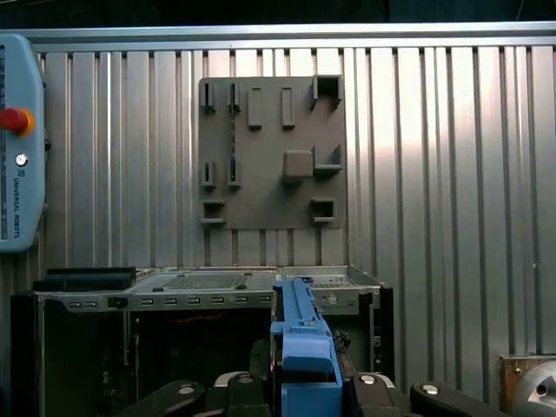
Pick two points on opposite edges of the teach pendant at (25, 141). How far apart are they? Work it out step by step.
Physical span ~ 28.8 cm
Edge pixels: (25, 38), (25, 252)
Span in pixels = 252 - 38 = 214 px
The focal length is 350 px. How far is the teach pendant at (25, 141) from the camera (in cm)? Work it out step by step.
Depth = focal length * physical span / span in pixels = 350 * 28.8 / 214 = 47.1 cm
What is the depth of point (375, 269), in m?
0.491
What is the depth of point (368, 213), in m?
0.493
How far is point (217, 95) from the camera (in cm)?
48.8
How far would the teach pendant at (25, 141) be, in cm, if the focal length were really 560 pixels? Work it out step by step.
Depth = focal length * physical span / span in pixels = 560 * 28.8 / 214 = 75.4 cm
